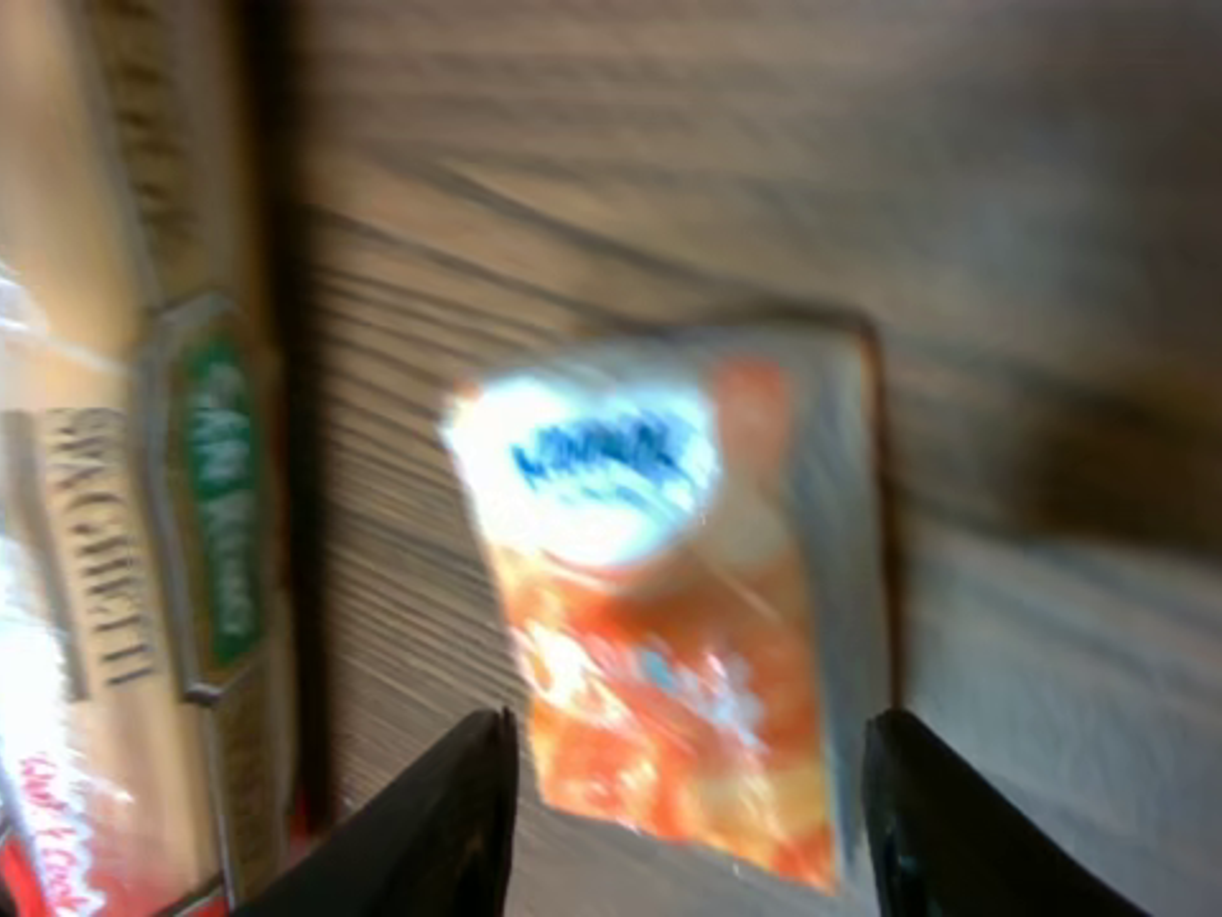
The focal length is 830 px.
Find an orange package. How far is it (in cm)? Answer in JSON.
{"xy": [665, 454], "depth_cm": 9.5}
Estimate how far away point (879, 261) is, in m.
0.108
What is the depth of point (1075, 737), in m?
0.117
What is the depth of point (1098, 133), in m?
0.093
